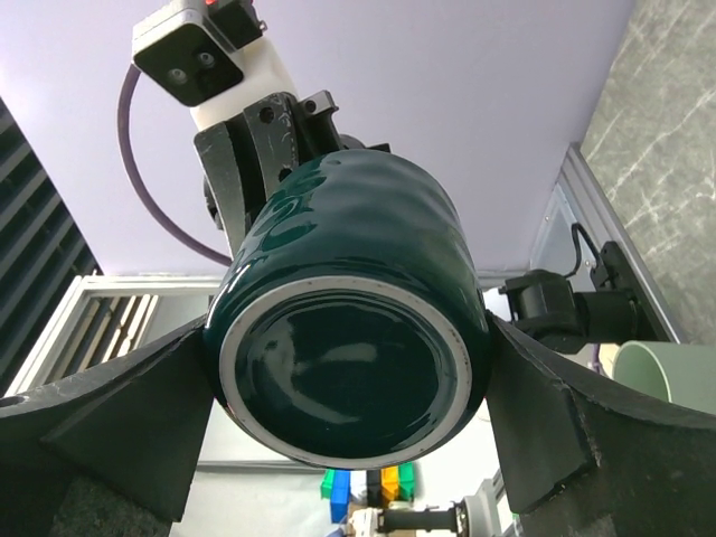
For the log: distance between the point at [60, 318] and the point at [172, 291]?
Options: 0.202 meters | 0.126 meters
0.202 meters

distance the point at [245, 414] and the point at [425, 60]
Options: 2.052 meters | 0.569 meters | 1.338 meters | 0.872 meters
0.569 meters

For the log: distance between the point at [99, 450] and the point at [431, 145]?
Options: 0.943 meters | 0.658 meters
0.658 meters

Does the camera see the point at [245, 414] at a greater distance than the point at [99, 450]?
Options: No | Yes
Yes

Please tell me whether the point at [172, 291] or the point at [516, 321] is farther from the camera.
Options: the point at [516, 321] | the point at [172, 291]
the point at [172, 291]

